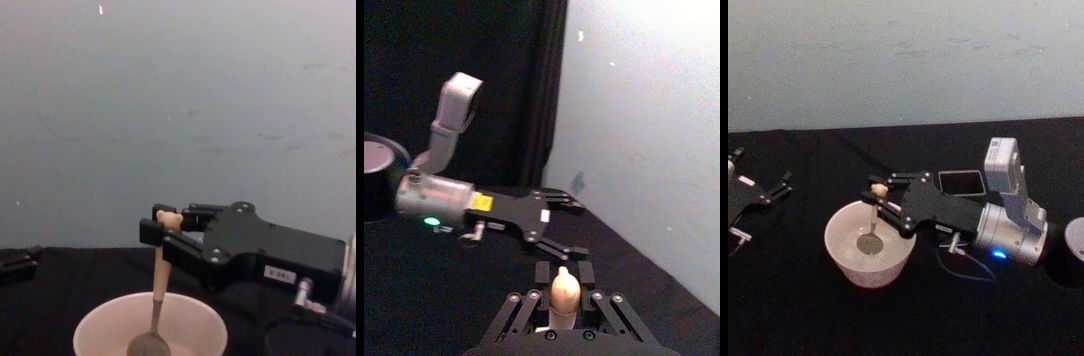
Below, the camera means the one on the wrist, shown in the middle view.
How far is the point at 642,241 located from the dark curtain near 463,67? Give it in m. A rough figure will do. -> 0.68 m.
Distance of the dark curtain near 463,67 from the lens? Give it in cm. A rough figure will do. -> 86 cm.
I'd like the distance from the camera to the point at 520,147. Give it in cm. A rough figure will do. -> 102 cm.
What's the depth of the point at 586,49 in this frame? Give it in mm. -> 815 mm.
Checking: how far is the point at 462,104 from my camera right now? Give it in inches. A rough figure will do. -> 10 in.
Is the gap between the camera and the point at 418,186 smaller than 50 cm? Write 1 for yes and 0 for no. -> 1
